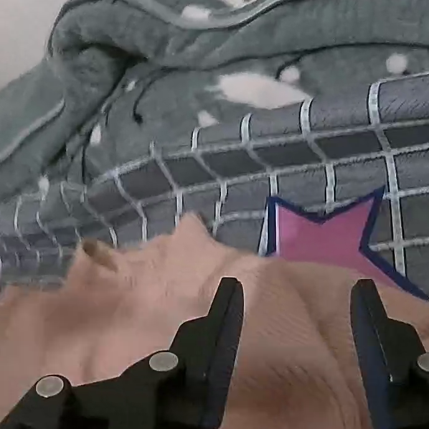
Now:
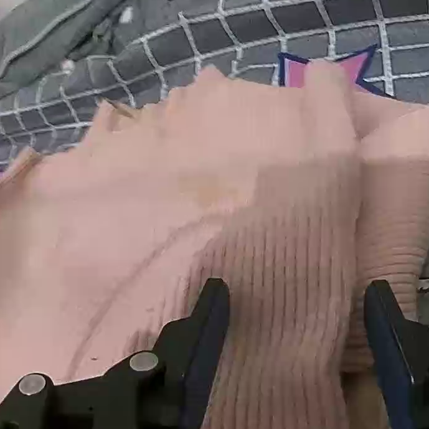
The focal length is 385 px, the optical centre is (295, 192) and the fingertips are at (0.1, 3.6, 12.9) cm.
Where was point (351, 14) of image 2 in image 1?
[352, 148]
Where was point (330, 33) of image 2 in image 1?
[327, 169]
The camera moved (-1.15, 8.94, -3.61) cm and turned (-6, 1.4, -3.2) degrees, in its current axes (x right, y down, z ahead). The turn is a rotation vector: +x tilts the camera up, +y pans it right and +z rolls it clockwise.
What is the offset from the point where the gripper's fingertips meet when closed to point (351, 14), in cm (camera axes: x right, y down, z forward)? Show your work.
In image 1: (352, 148)
Lens distortion: too large to triangulate
Estimated depth: about 28.0 cm
Right of the camera: about 4.4 cm
Down from the camera: about -14.1 cm
From the fingertips = (right, down, depth) - fingertips = (4.4, -14.1, 28.0) - (0.1, 3.6, 12.9) = (4.3, -17.7, 15.1) cm
Between the fingers? no
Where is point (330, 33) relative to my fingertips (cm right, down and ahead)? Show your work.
In image 1: (327, 169)
Lens distortion: too large to triangulate
Estimated depth: about 29.7 cm
Right of the camera: about 2.9 cm
Down from the camera: about -13.1 cm
From the fingertips = (right, down, depth) - fingertips = (2.9, -13.1, 29.7) - (0.1, 3.6, 12.9) = (2.8, -16.7, 16.8) cm
Between the fingers? no
